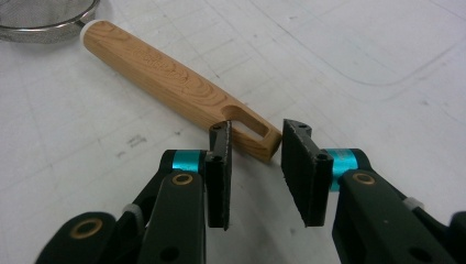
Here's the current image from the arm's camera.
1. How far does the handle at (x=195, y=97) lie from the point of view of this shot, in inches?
4.5
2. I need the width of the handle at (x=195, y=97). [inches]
0.8
